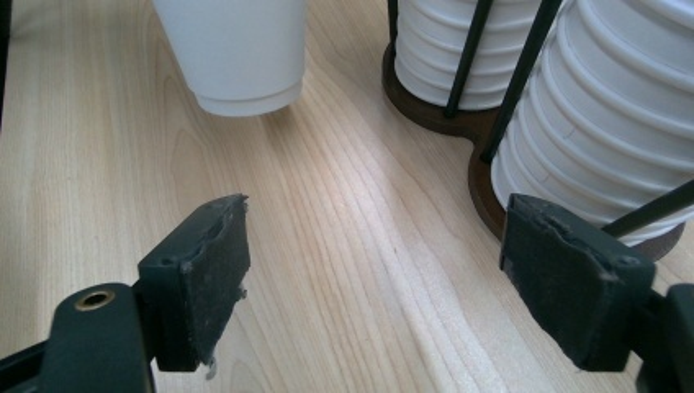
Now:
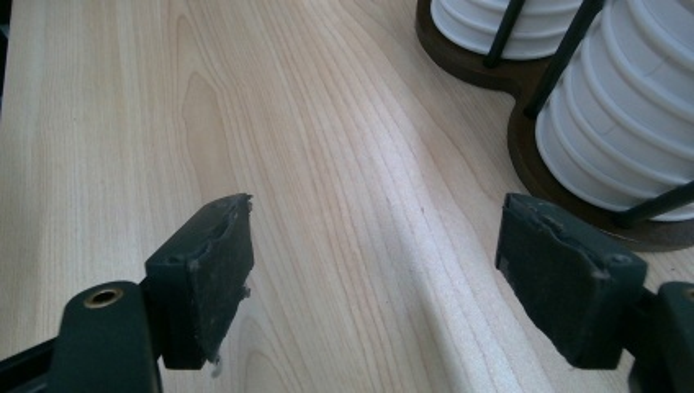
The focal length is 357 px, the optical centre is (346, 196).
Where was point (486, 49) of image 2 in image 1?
[445, 102]
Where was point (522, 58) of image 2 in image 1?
[476, 109]
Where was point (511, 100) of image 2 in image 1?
[470, 145]
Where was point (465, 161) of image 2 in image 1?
[432, 203]
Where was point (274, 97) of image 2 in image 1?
[256, 150]
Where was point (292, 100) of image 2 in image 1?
[273, 153]
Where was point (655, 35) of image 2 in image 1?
[565, 108]
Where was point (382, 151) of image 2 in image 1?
[356, 197]
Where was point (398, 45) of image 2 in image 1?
[368, 97]
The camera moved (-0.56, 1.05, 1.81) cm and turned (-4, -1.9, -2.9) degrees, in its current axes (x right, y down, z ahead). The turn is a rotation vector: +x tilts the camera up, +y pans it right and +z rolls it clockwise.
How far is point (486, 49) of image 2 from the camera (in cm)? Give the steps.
Same point in image 1: (445, 102)
Lens distortion: small
Without the rotation = (445, 102) rotated by (4, 1.9, 2.9) degrees = (466, 79)
Disparity in y = 79 - 49 = 30 px
Pixels from centre = 79 - 196 = -117 px
Depth = (focal length × move down - pixels from centre × move ahead) / disparity = (357 × 1.05 - (-117) × 1.81) / 30 = (374.85 - (-211.77)) / 30 = 586.62 / 30 = 19.6 cm
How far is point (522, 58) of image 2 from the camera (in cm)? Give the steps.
Same point in image 1: (476, 109)
Lens distortion: small
Without the rotation = (476, 109) rotated by (4, 1.9, 2.9) degrees = (497, 88)
Disparity in y = 88 - 58 = 30 px
Pixels from centre = 88 - 196 = -108 px
Depth = (focal length × move down - pixels from centre × move ahead) / disparity = (357 × 1.05 - (-108) × 1.81) / 30 = (374.85 - (-195.48)) / 30 = 570.33 / 30 = 19.0 cm
